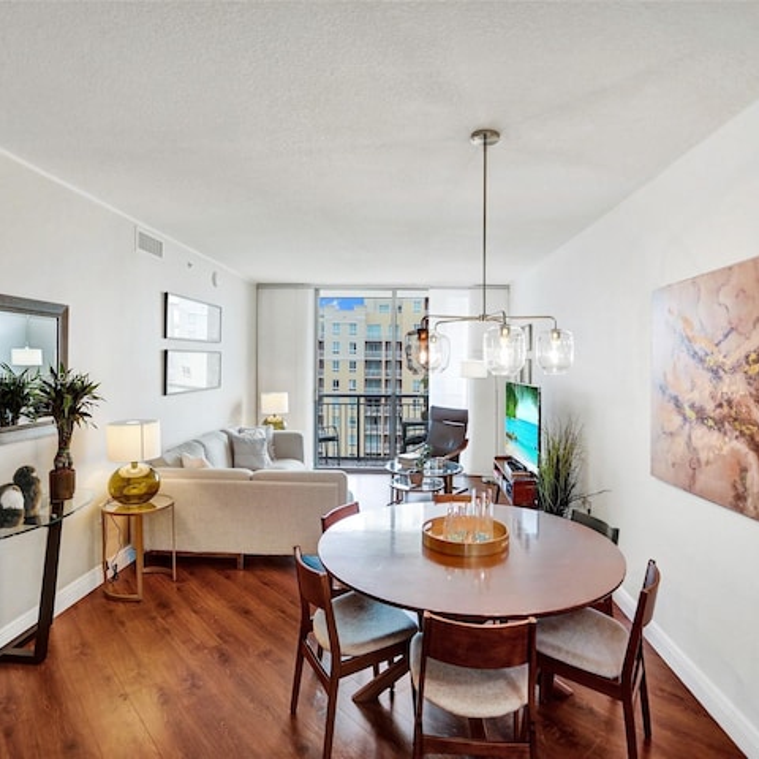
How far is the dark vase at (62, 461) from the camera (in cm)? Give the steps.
Edges: (62, 430), (62, 503)
Physical size: about 40.6 cm
Size in pixels = 503 - 430 = 73 px
Focal length: about 510 px
Distance = focal length * physical size / size in pixels = 510 * 40.6 / 73 = 283.6 cm
